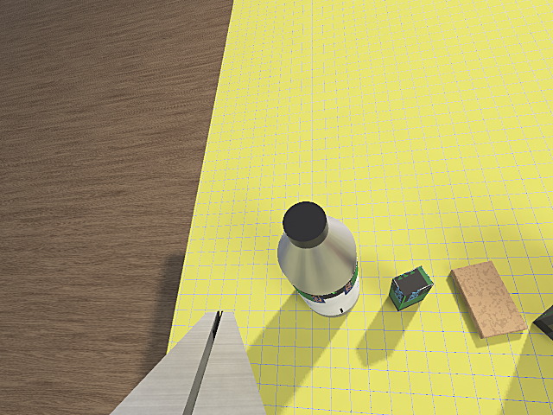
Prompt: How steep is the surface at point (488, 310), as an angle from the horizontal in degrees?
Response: 0°

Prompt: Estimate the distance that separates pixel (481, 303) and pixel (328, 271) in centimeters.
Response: 19.0 cm

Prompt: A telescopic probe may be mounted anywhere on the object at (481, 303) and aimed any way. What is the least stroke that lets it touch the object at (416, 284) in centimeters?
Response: 3.7 cm

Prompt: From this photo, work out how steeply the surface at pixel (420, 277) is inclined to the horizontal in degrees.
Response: 0°

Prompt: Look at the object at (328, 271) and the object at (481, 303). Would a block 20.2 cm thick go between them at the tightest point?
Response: no

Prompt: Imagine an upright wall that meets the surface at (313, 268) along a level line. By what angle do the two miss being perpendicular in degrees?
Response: 62°

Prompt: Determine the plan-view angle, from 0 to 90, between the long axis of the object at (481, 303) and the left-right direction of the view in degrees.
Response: 80°

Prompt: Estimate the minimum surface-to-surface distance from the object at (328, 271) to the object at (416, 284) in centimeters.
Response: 3.1 cm

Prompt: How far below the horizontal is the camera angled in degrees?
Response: 59°

